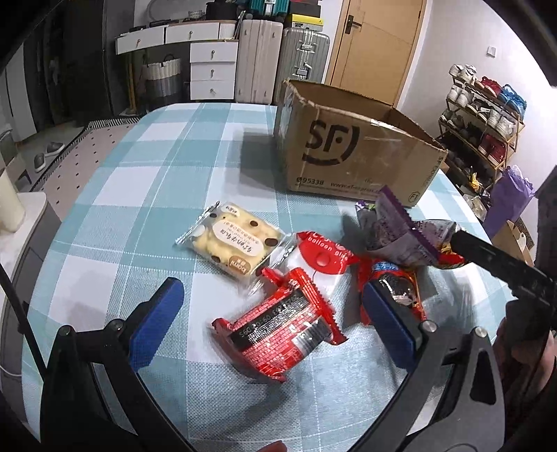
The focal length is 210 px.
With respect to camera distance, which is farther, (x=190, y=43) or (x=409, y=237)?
(x=190, y=43)

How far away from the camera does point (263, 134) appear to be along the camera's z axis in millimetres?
395

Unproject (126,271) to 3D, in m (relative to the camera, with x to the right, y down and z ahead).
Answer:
(-0.147, 0.054, 0.175)

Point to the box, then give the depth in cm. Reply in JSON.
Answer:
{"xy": [352, 153], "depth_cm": 23.3}

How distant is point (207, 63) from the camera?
1.371 meters

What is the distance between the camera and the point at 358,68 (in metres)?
1.906

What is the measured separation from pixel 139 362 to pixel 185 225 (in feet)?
0.601

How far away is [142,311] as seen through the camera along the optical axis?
0.071 meters

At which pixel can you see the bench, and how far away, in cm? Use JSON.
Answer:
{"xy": [146, 181], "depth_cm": 26.6}

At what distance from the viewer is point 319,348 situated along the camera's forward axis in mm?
156

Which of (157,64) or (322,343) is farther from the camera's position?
(157,64)

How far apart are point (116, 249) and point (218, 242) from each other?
12.2 cm

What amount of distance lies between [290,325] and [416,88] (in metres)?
3.093

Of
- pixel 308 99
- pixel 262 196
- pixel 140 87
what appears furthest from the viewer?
pixel 140 87

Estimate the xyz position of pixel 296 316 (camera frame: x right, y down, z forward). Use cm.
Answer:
(1.6, 7.0, 13.9)

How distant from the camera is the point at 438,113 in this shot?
1648mm

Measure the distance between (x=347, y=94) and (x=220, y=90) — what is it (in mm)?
1630

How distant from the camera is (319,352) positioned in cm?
15.4

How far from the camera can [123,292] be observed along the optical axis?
0.523ft
